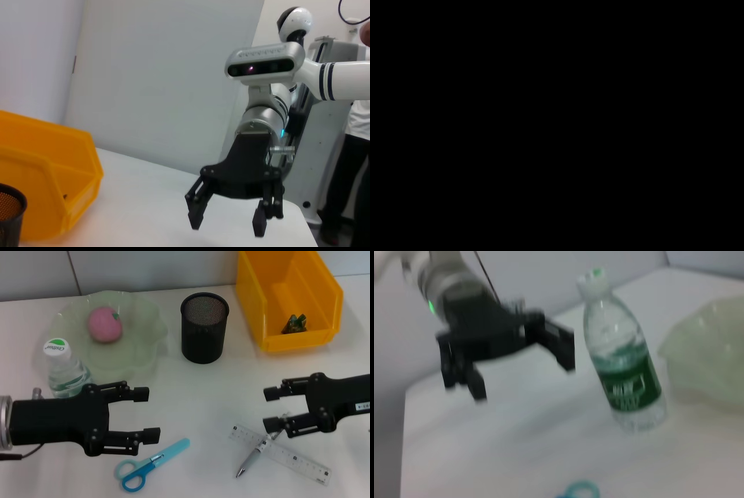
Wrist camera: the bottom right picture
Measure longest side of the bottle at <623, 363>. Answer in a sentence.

It's 17.7 cm long.

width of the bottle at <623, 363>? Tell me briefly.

The bottle at <623, 363>: about 5.8 cm.

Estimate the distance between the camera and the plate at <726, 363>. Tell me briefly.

Maybe 50.6 cm.

